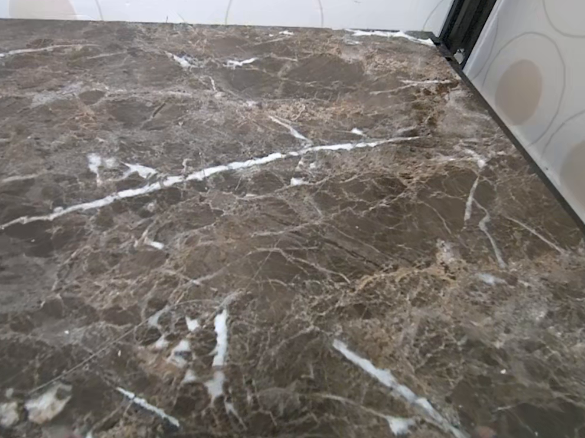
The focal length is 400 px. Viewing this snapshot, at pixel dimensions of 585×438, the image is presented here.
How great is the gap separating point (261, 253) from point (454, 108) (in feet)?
0.707

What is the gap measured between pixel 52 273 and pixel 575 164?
397mm

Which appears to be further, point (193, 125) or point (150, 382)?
point (193, 125)

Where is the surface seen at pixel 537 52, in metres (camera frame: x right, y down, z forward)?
(0.226, -0.144, 0.385)

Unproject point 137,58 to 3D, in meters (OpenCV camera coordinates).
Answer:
(-0.125, -0.121, 0.316)

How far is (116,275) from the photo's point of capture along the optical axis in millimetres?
192

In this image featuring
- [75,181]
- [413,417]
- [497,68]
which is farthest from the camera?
[497,68]

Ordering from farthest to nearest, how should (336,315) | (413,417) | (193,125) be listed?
(193,125) → (336,315) → (413,417)

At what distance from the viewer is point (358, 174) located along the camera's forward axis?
26.6cm

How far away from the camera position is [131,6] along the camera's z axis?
0.383m

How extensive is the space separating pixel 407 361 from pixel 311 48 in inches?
10.88

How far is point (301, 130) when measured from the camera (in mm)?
287

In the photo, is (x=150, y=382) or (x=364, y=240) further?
(x=364, y=240)

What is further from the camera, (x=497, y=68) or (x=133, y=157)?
(x=497, y=68)

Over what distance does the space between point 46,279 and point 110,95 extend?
147mm

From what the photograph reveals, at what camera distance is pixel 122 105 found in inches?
10.88

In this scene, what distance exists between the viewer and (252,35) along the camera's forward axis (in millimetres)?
366

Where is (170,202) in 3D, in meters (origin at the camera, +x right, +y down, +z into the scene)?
(-0.071, -0.009, 0.227)

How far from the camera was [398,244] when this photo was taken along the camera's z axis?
233 mm

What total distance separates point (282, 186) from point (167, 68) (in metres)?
0.146

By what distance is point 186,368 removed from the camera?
6.69 inches

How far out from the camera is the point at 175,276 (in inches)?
7.76

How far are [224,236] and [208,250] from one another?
1.3 centimetres
